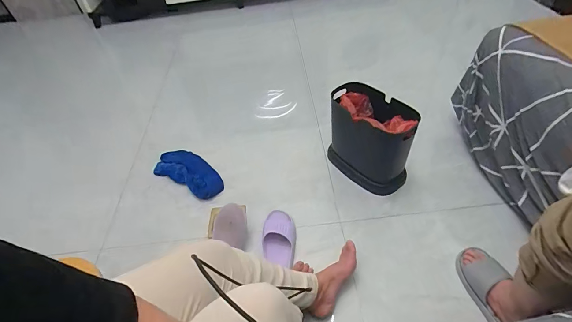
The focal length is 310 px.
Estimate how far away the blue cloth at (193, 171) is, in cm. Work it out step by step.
Opposite edges: (160, 156), (223, 190)
True span ≈ 28.1 cm
Span in pixels = √((223 - 160)² + (190 - 156)²) = 72 px
Depth = focal length × true span / span in pixels = 310 × 28.1 / 72 = 121.0 cm
